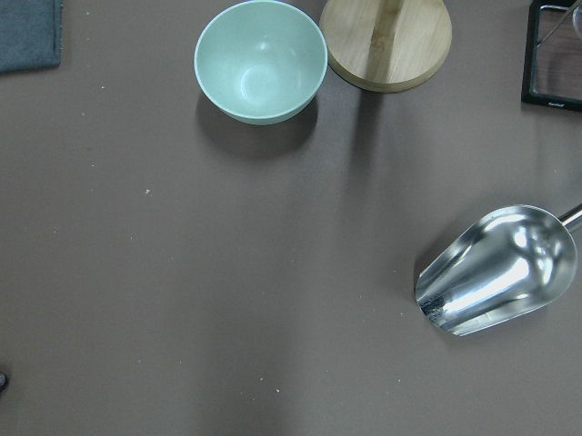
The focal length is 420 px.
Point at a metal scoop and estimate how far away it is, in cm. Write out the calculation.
Position in the image: (498, 270)
Endpoints: (484, 216), (522, 314)
Size in pixels = sqrt((522 - 484)**2 + (314 - 216)**2) = 105 px
Actual size ~ 9.7 cm
Distance = focal length * actual size / size in pixels = 420 * 9.7 / 105 = 38.8 cm
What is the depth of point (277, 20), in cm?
45.0
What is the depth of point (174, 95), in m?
0.479
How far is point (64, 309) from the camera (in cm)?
43.2
